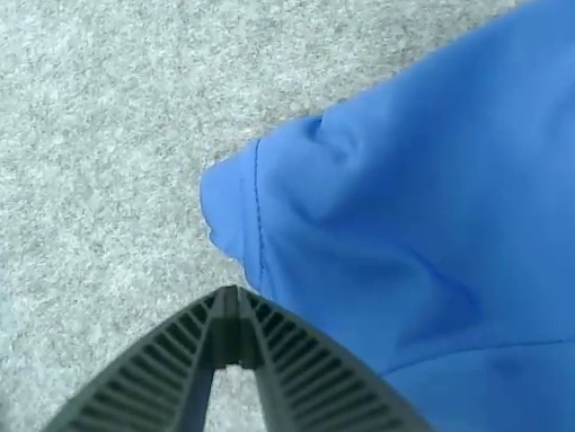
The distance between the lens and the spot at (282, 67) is 24.0 cm.
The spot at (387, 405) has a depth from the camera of 8.5 cm.
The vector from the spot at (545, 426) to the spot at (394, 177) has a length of 9.7 cm.
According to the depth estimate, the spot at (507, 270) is 18.3 cm from the camera.
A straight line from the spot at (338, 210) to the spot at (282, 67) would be 8.8 cm long.
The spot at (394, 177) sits 18.8 cm from the camera.
